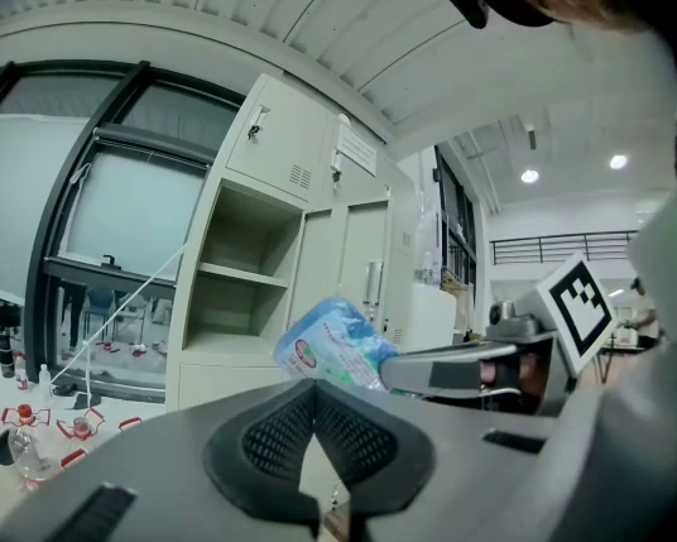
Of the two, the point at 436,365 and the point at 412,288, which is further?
the point at 412,288

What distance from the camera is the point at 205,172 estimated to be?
0.972 metres

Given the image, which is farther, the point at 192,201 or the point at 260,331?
the point at 192,201

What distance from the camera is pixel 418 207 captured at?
116.2cm

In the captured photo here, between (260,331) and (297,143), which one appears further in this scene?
(260,331)

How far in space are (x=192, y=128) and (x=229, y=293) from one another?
1278mm

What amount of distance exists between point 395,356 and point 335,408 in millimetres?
84

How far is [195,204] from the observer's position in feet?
3.058

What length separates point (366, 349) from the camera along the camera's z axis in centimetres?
15.2

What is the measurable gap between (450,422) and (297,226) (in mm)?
606

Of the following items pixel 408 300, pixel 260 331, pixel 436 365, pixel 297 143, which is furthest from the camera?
pixel 408 300

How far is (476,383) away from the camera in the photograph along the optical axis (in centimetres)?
10.4

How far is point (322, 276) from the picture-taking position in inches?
18.28

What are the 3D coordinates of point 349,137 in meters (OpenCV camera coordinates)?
(0.055, -0.549, 0.707)

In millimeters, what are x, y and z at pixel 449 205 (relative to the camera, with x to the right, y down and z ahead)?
(2394, -1426, 3832)

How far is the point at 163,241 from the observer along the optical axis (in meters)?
0.810

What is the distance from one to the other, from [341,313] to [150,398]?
1.393 metres

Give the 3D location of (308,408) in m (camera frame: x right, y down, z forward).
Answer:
(-0.015, 0.076, 0.089)

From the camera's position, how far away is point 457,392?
4.27 inches

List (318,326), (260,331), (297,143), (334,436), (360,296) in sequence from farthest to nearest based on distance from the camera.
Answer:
(260,331) → (297,143) → (360,296) → (318,326) → (334,436)

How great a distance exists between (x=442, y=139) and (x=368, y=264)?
5.878 ft

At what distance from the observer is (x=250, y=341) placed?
555 millimetres

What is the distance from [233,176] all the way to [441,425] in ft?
1.821
